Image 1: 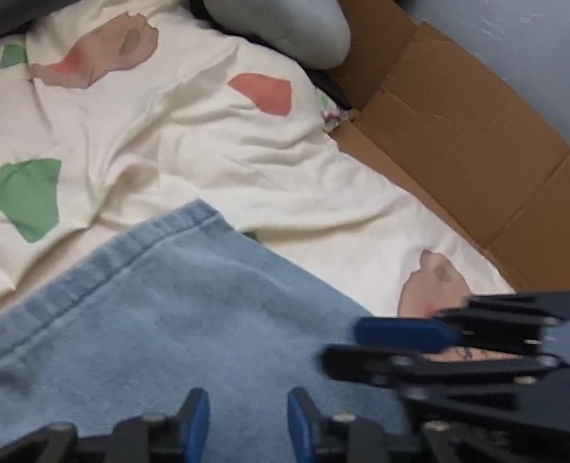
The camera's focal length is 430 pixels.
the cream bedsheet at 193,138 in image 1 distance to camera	35.9 cm
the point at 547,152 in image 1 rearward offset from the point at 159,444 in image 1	45.2 cm
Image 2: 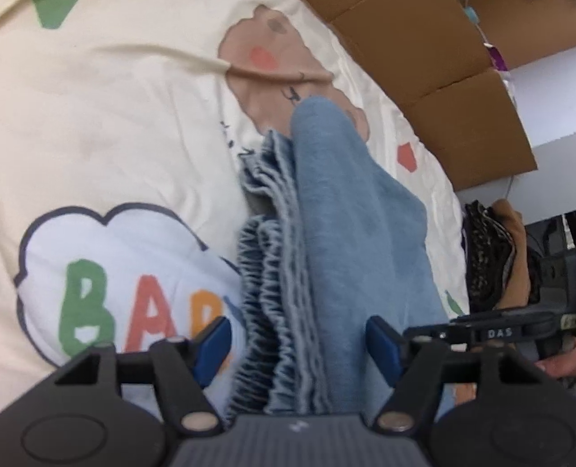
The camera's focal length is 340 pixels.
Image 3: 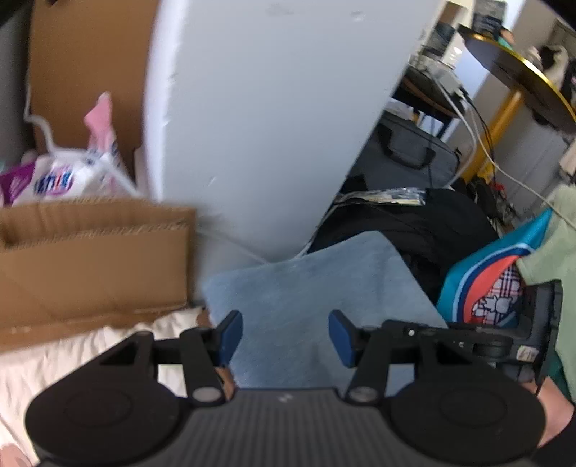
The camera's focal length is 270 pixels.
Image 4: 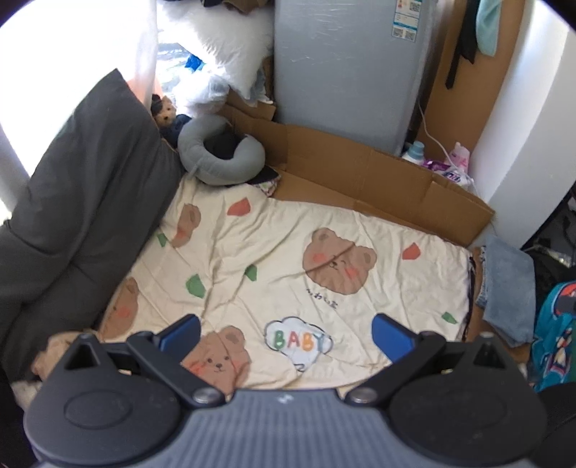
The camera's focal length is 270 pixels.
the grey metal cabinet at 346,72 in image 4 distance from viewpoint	61.0 cm
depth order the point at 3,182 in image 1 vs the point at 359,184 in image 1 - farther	the point at 359,184 in image 1
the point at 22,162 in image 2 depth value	12.1 cm
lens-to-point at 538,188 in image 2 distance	60.6 cm
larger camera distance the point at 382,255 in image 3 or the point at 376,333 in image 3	the point at 382,255 in image 3
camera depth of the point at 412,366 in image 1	16.1 cm
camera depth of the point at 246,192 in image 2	22.0 cm
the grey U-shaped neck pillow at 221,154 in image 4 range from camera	76.2 cm
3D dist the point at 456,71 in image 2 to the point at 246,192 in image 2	47.4 cm
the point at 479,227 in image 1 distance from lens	62.0 cm
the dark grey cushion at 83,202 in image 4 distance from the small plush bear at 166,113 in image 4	38.3 cm
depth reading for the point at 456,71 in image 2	47.1 cm
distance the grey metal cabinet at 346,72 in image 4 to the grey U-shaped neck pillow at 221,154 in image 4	44.6 cm
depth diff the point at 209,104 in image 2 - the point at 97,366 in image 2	14.1 cm
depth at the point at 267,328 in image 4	61.6 cm
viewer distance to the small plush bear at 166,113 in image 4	67.7 cm
